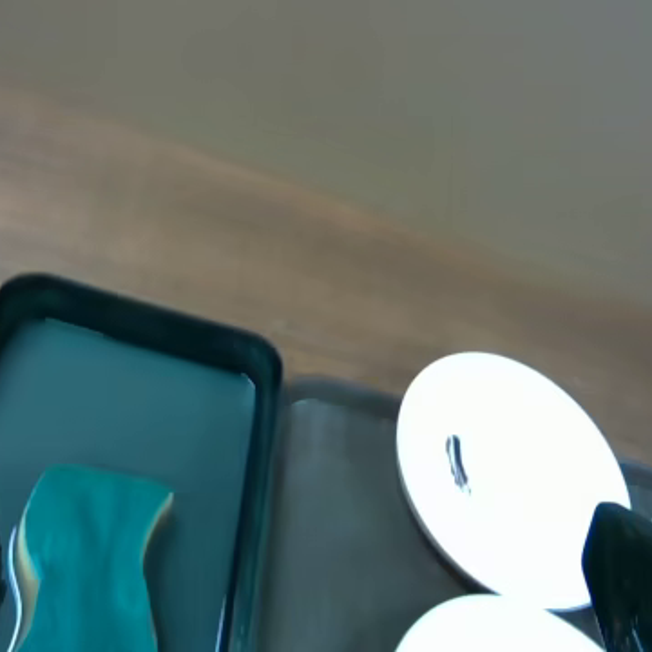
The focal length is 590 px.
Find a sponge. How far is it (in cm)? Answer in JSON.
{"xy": [93, 515], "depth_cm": 29.6}
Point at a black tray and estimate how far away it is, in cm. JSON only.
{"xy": [100, 381], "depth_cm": 38.5}
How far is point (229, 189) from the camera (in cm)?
58.6
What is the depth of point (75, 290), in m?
0.39
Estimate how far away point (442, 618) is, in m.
0.33
